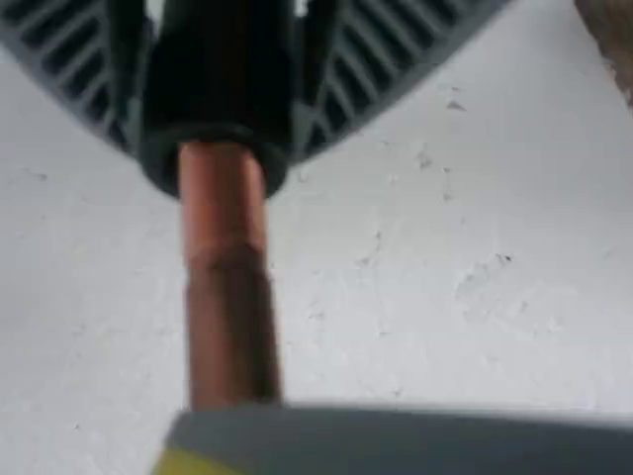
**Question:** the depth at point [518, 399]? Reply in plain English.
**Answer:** The scene depth at point [518, 399] is 22.6 cm.

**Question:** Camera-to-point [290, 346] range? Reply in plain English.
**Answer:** The depth of point [290, 346] is 24.6 cm.

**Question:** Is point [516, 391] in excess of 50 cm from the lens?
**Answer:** no

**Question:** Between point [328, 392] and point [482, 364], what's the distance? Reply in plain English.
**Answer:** Point [328, 392] and point [482, 364] sit about 8.2 cm from each other.

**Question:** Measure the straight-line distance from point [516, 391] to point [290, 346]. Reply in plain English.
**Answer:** The straight-line distance between point [516, 391] and point [290, 346] is 11.8 cm.

